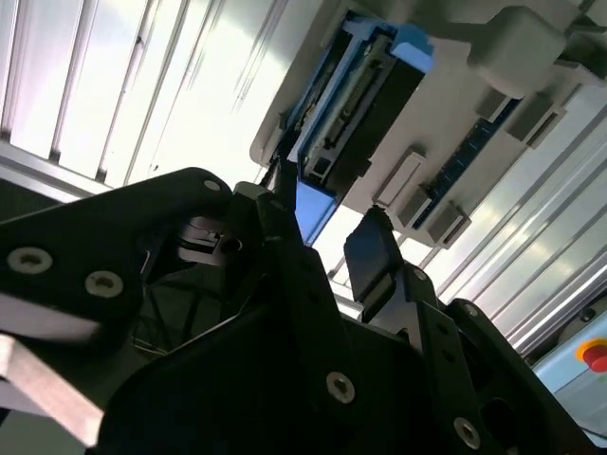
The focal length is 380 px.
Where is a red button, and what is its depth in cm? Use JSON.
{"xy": [595, 355], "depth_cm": 39.6}
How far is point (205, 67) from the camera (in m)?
0.293
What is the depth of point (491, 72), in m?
0.160
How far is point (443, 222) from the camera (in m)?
0.347
